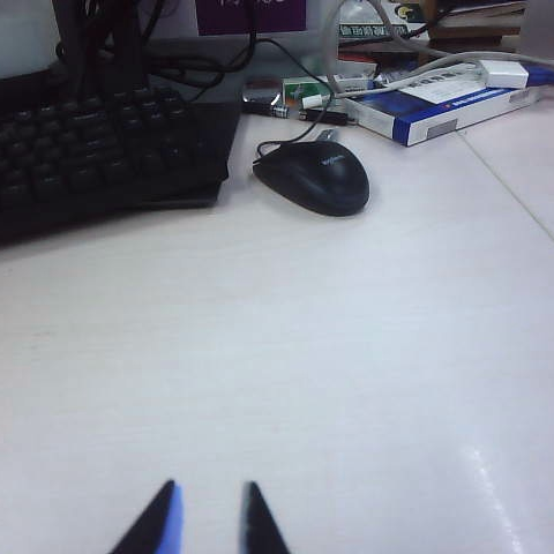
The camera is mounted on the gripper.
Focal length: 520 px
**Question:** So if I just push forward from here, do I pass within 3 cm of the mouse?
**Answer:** no

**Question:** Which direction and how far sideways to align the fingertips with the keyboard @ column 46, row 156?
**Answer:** 15.3 cm to the left

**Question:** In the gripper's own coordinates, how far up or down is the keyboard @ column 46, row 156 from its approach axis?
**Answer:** 3.0 cm down

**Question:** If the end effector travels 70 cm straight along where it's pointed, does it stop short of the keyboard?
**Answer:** no

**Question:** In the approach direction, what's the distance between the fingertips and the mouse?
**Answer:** approximately 31.4 cm

